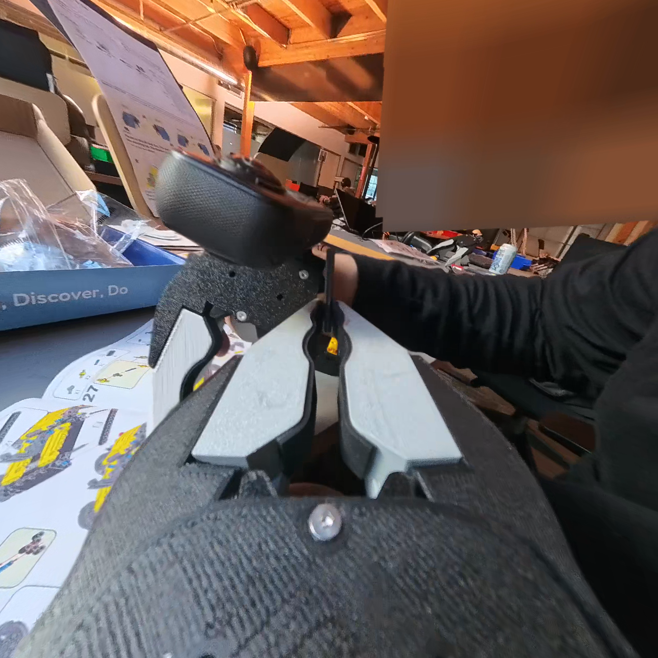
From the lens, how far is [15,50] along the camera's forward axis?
1053 millimetres

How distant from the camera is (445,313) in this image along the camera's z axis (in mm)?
270

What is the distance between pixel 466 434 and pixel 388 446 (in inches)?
0.81

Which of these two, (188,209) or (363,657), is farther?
(188,209)

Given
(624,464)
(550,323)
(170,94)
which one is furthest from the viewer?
(170,94)

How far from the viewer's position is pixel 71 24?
0.48 metres

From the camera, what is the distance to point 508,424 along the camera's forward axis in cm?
113.3

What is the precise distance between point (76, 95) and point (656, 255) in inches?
259.02

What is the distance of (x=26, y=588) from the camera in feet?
0.39

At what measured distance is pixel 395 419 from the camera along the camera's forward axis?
0.240 feet

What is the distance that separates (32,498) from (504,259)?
1322mm

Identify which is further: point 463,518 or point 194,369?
point 194,369

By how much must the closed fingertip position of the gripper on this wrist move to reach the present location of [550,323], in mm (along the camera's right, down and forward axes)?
(223, 10, 125)

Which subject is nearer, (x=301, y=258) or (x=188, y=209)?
(x=188, y=209)

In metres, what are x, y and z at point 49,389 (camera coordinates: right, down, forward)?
(-0.208, 0.045, 0.205)

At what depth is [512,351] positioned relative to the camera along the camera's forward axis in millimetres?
292

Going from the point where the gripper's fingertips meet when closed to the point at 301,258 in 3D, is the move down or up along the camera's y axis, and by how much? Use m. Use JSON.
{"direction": "up", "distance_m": 0.026}

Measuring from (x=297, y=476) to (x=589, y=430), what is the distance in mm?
477

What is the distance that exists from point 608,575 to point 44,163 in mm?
843

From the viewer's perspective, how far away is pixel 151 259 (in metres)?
0.42

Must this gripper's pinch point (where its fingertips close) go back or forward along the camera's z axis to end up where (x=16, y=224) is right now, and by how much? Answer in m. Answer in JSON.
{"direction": "forward", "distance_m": 0.130}

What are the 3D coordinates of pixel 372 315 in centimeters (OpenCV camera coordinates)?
(4.0, -1.2, 25.5)

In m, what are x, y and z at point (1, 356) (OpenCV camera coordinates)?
(-0.277, 0.024, 0.233)

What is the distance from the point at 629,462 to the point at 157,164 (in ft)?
2.53

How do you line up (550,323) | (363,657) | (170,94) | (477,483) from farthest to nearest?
(170,94), (550,323), (477,483), (363,657)

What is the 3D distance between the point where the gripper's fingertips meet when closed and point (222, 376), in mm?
80

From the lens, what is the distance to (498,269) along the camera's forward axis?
111.1 centimetres
